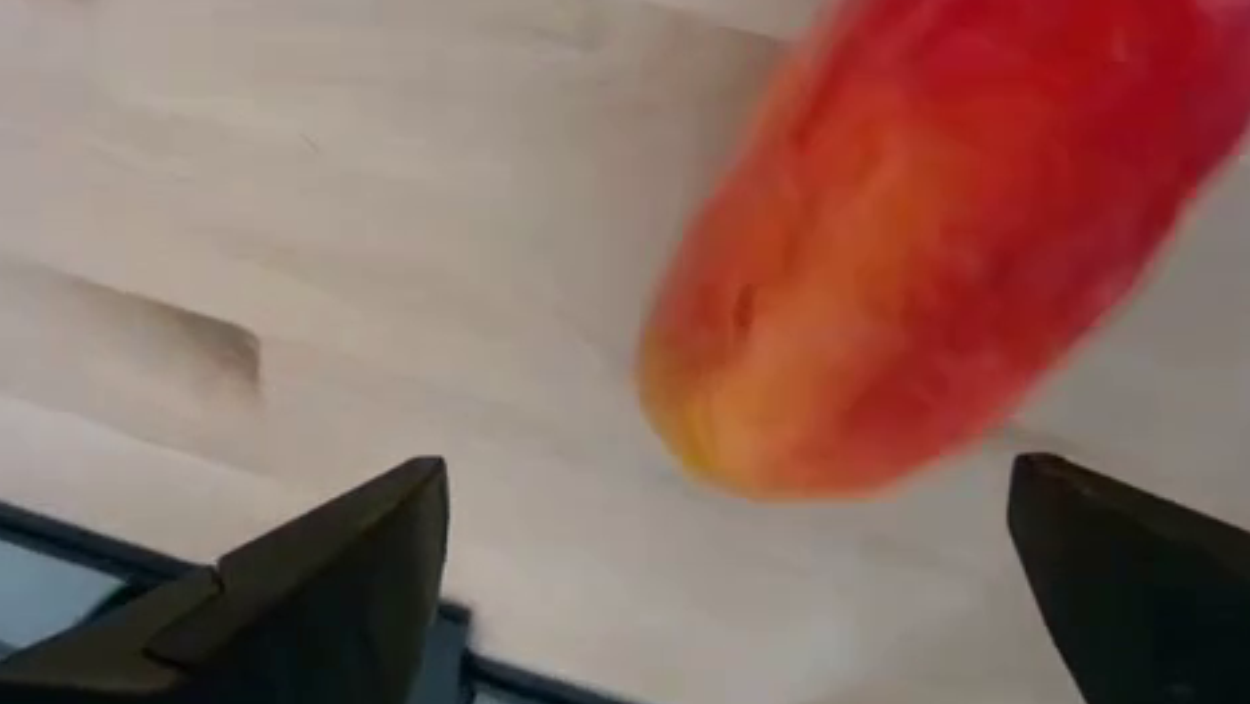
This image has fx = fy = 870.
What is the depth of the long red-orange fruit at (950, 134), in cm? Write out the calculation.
Physical size ~ 5.1 cm
Endpoints: (811, 29), (1136, 274)
Size in pixels = sqrt((1136 - 811)**2 + (274 - 29)**2) = 407 px
Distance from the camera = focal length * physical size / size in pixels = 870 * 5.1 / 407 = 10.9 cm
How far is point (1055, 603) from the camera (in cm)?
9.7
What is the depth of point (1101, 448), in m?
0.180
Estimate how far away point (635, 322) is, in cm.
18.6
